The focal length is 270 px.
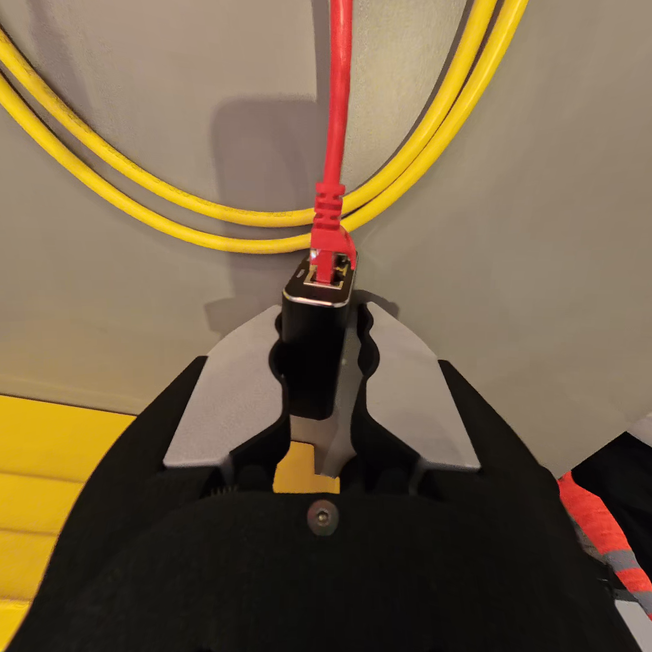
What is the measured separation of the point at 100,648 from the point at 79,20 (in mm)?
156

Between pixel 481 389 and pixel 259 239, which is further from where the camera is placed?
pixel 481 389

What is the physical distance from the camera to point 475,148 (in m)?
0.104

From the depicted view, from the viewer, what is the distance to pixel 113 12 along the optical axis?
0.086 m

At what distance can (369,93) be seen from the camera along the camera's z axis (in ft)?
0.313

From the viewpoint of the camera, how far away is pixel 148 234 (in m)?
0.126

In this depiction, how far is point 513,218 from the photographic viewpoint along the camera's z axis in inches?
4.63

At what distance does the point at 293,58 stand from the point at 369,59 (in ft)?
0.082

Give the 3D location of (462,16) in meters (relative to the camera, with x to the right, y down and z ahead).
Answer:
(0.042, -0.095, 0.084)

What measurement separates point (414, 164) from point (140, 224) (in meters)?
0.119

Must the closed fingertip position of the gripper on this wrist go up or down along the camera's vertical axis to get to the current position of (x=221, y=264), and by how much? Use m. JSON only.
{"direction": "up", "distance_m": 0.021}

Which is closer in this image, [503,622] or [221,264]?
[503,622]

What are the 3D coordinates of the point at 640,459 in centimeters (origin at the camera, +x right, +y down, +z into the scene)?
(41.2, 17.4, 35.8)

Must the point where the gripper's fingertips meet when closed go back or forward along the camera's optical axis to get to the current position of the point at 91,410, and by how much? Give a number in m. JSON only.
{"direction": "forward", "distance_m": 0.052}

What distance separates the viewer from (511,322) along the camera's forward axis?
0.148 m

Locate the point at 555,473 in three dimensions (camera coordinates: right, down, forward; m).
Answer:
(0.199, 0.128, 0.236)

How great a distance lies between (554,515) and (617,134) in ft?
0.432

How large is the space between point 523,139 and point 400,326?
0.270 ft

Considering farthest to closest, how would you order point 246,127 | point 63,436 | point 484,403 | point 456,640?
1. point 63,436
2. point 246,127
3. point 484,403
4. point 456,640

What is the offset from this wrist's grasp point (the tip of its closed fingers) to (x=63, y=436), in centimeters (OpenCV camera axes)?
(-16.8, 8.0, 3.2)

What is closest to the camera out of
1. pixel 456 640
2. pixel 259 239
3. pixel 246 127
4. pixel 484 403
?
pixel 456 640

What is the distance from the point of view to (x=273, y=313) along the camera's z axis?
11.6 centimetres

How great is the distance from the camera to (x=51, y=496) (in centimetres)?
14.7

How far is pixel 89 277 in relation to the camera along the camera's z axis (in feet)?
0.457

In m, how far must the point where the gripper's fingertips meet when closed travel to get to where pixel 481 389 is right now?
0.120

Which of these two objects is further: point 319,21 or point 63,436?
point 63,436
